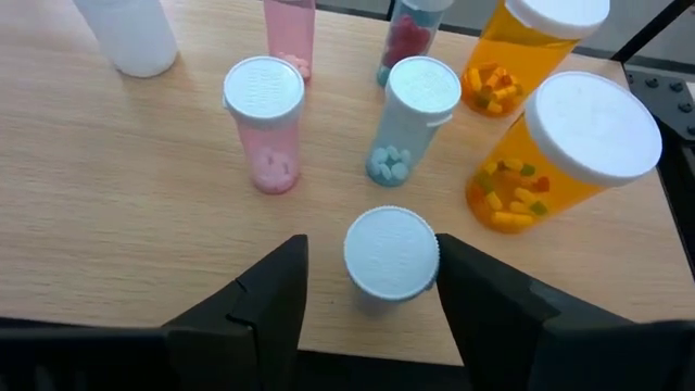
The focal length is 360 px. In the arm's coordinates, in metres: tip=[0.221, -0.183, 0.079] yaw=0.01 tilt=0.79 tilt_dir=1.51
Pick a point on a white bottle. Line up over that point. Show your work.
White bottle: pixel (128, 25)
Spot straight below the gripper: (380, 255)
Offset right in the image ≈ -0.110 m
Offset up in the image ≈ 0.107 m
Image right, in the arm's axes = (cos(yaw), sin(yaw)) = (cos(0.01), sin(0.01)) = (1.000, 0.010)
Image up, in the arm's axes = (-sin(yaw), cos(yaw)) = (-0.010, 1.000)
Move = offset right × image right + offset up × image up = -0.110 × (1.000, 0.010) + 0.107 × (-0.010, 1.000) = (-0.111, 0.106) m
New position = tip + move = (0.221, -0.183) + (-0.111, 0.106) = (0.110, -0.077) m
Length of the move = √((-0.111)² + 0.106²) = 0.153 m
Lined up to begin with (within 0.02 m)? 0.153 ≥ 0.02, so no
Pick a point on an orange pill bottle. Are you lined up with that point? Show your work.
Orange pill bottle: pixel (580, 147)
Spot straight below the gripper: (380, 255)
Offset right in the image ≈ 0.065 m
Offset up in the image ≈ 0.034 m
Image right, in the arm's axes = (cos(yaw), sin(yaw)) = (cos(0.01), sin(0.01)) = (1.000, 0.010)
Image up, in the arm's axes = (-sin(yaw), cos(yaw)) = (-0.010, 1.000)
Move = offset right × image right + offset up × image up = 0.065 × (1.000, 0.010) + 0.034 × (-0.010, 1.000) = (0.065, 0.035) m
New position = tip + move = (0.221, -0.183) + (0.065, 0.035) = (0.286, -0.148) m
Length of the move = √(0.065² + 0.035²) = 0.074 m
Lined up (within 0.02 m)? 0.074 ≥ 0.02, so no
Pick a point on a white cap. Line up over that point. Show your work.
White cap: pixel (590, 123)
Spot straight below the gripper: (380, 255)
Offset right in the image ≈ 0.071 m
Offset up in the image ≈ 0.045 m
Image right, in the arm's axes = (cos(yaw), sin(yaw)) = (cos(0.01), sin(0.01)) = (1.000, 0.010)
Image up, in the arm's axes = (-sin(yaw), cos(yaw)) = (-0.010, 1.000)
Move = offset right × image right + offset up × image up = 0.071 × (1.000, 0.010) + 0.045 × (-0.010, 1.000) = (0.071, 0.046) m
New position = tip + move = (0.221, -0.183) + (0.071, 0.046) = (0.292, -0.137) m
Length of the move = √(0.071² + 0.046²) = 0.085 m
Lined up to begin with (within 0.02 m)? 0.085 ≥ 0.02, so no
